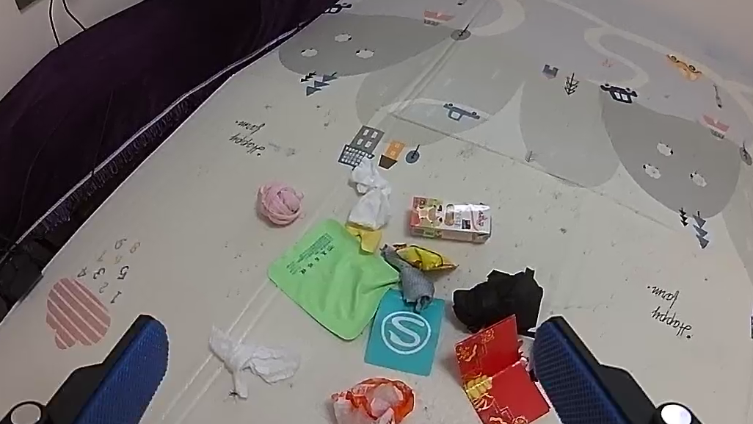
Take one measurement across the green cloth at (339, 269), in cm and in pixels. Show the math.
Real span ≈ 12.6 cm
Edges: (306, 310), (360, 246)
Apparent span = √((360 − 306)² + (310 − 246)²) = 84 px
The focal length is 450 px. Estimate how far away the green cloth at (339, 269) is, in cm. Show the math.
Distance = focal length × real span / apparent span = 450 × 12.6 / 84 = 67.5 cm
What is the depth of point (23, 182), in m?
0.641
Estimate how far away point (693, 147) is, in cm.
81.2
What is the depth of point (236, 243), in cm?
69.2
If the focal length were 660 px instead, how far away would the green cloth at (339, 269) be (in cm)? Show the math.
Distance = focal length × real span / apparent span = 660 × 12.6 / 84 = 99.0 cm
